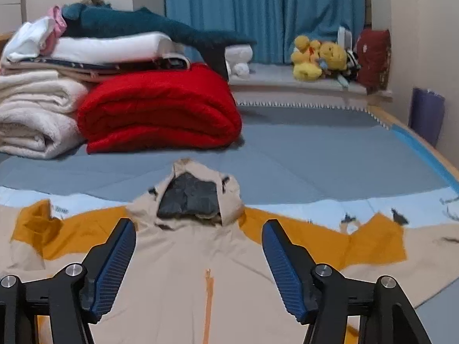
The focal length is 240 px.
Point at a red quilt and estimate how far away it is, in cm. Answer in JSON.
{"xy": [138, 111], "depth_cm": 74.9}
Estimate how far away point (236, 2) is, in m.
1.552
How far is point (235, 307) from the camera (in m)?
0.331
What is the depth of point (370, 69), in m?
1.013
